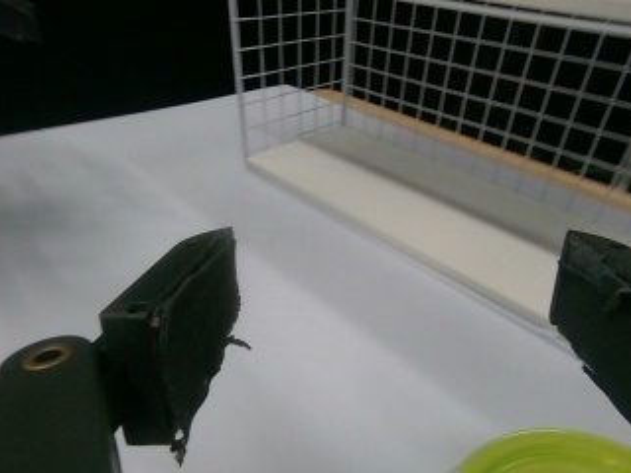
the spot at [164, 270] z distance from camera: 8 cm
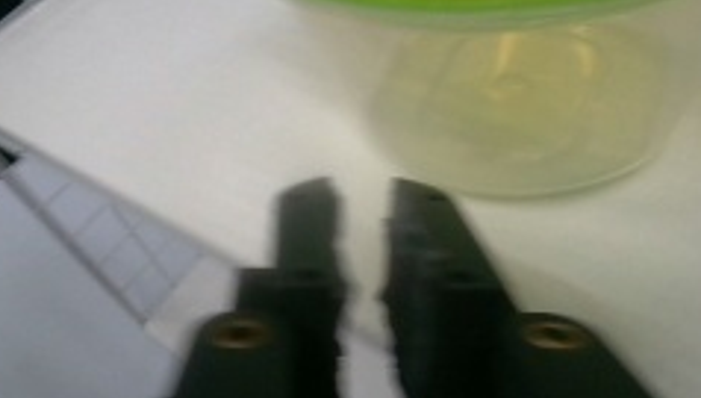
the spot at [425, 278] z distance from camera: 8 cm
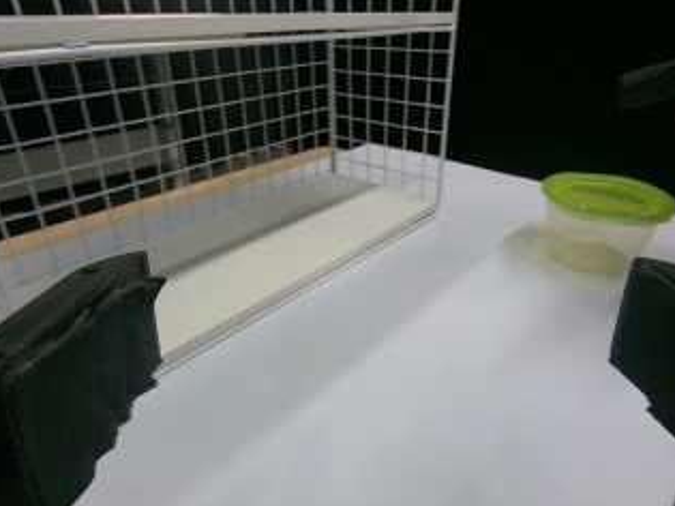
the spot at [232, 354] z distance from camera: 31 cm
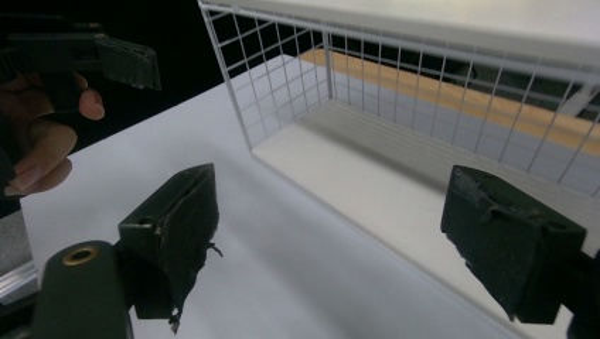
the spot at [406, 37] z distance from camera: 15 cm
